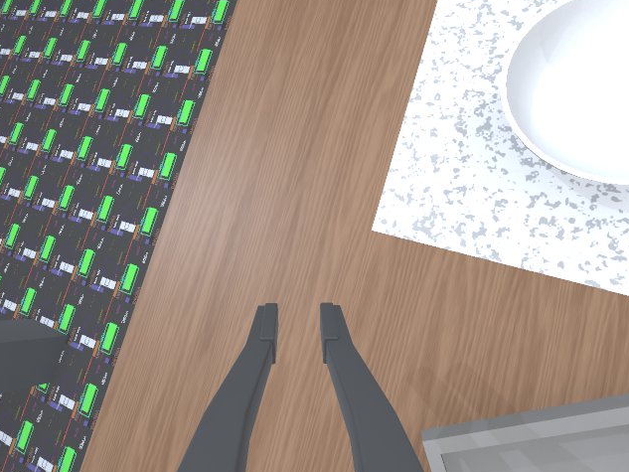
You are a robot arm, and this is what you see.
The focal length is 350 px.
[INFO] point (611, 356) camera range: 0.2 metres
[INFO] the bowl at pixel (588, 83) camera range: 0.2 metres
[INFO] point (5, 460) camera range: 1.3 metres
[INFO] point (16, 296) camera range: 1.4 metres
